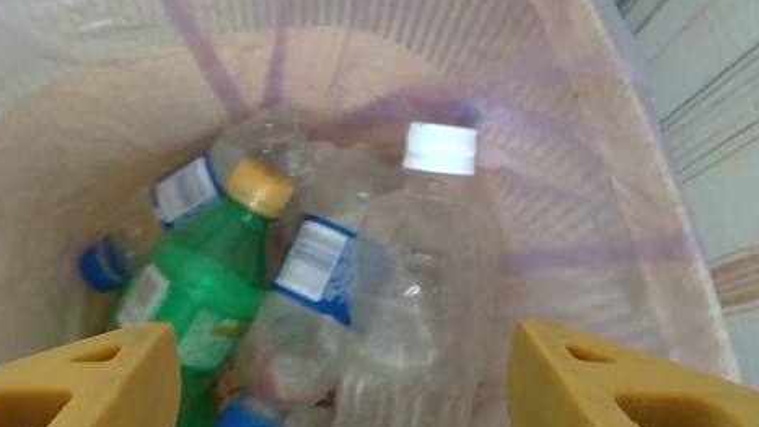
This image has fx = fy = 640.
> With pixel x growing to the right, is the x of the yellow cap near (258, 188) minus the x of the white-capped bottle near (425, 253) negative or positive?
negative
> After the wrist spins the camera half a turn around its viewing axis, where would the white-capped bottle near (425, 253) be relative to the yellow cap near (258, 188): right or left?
left
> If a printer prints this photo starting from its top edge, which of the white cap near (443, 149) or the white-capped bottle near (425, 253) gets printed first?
the white cap
